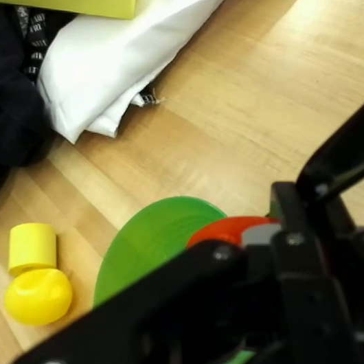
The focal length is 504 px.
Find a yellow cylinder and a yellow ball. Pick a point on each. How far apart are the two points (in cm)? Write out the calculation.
Yellow cylinder: at (33, 248), depth ≈ 41.4 cm
Yellow ball: at (39, 297), depth ≈ 38.2 cm
Offset across the image ≈ 3.5 cm
Depth offset = 41.4 − 38.2 = 3.2 cm
Total distance = √(offset across the image² + depth offset²) = √(3.5² + 3.2²) = 4.7 cm
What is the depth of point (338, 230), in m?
0.137
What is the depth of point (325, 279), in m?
0.102
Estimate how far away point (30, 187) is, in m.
0.496
